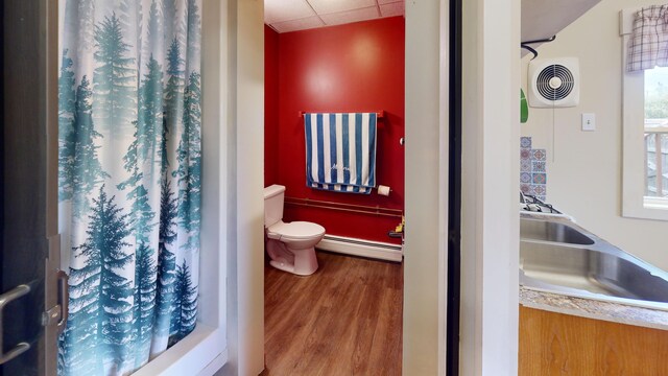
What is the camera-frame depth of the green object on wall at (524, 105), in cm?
118.7
